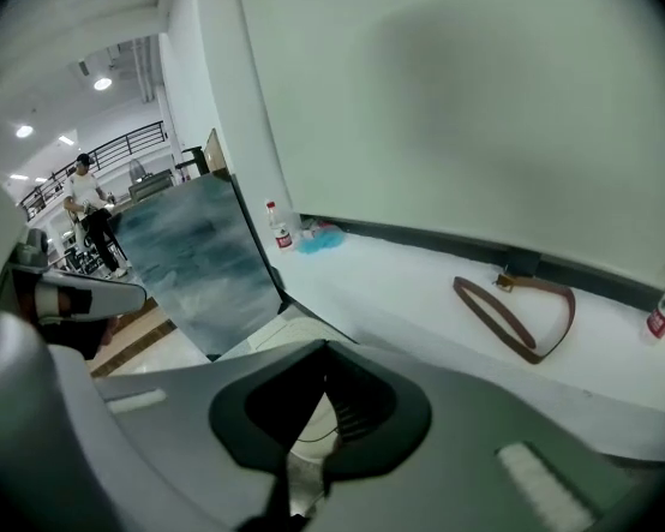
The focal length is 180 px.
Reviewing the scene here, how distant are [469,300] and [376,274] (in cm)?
25.9

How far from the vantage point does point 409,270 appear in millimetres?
508

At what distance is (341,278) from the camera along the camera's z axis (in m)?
0.56

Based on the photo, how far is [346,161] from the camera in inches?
20.07

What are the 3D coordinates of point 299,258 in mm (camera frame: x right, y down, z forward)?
(-132, -28, 719)

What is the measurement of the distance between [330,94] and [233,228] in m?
0.63

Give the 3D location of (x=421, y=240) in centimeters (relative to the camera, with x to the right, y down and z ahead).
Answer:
(30.0, -8.1, 57.0)

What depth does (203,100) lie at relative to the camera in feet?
1.76

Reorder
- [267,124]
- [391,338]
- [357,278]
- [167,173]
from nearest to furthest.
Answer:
1. [391,338]
2. [357,278]
3. [267,124]
4. [167,173]

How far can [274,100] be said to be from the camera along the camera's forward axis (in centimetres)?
54.1

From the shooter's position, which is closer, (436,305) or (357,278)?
(436,305)

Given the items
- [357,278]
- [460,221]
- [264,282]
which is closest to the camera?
[460,221]

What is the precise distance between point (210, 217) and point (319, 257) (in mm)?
475

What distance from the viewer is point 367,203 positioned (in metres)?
0.54

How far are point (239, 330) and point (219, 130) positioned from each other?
37.59 inches

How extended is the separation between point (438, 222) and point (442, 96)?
11.50 inches

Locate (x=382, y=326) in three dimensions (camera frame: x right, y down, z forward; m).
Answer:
(0.131, 0.160, 0.464)

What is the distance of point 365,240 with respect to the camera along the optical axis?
711 mm

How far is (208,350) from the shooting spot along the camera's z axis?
0.76 m

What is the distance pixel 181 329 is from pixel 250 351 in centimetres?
34.4

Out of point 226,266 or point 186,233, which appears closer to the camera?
point 186,233

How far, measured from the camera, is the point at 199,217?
60.3cm

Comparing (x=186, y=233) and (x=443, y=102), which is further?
(x=186, y=233)
